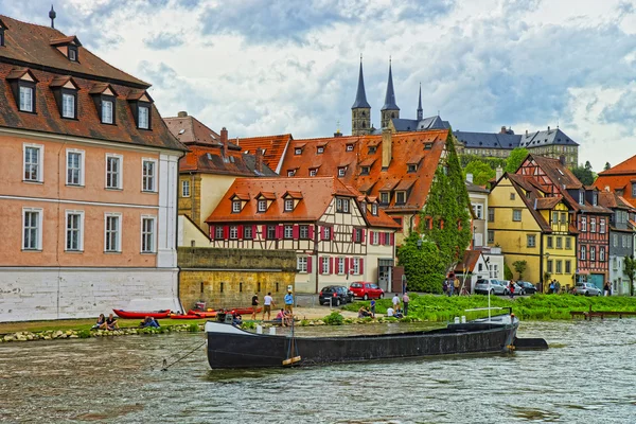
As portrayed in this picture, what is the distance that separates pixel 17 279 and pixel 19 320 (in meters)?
1.82

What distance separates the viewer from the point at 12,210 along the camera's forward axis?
50438 mm

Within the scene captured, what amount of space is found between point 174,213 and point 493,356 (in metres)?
19.5

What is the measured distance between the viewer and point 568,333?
196 ft

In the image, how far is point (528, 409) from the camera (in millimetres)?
31625

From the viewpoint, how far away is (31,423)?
27.9 metres

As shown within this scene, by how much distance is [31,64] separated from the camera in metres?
51.6

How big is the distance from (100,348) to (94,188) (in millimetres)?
11911

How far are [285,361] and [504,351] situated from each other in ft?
42.3

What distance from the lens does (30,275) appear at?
166 ft

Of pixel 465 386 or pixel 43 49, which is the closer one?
pixel 465 386

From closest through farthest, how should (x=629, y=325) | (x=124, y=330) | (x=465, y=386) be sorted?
(x=465, y=386) < (x=124, y=330) < (x=629, y=325)

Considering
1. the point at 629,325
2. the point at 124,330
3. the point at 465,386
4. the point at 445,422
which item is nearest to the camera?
the point at 445,422

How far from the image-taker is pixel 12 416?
2888 cm

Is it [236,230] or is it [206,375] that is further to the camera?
[236,230]

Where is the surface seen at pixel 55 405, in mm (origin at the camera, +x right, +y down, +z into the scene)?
(-7037, 5189, 30469)

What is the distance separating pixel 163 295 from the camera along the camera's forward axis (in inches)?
2243

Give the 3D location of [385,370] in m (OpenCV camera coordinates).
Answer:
(2.35, 5.53, 39.66)

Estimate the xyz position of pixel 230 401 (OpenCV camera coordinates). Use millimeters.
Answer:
(-2453, 5307, 31859)

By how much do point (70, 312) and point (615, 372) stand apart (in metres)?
24.8

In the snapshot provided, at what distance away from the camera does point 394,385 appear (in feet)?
118

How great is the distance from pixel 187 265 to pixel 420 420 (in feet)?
99.9

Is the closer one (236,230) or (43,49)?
(43,49)
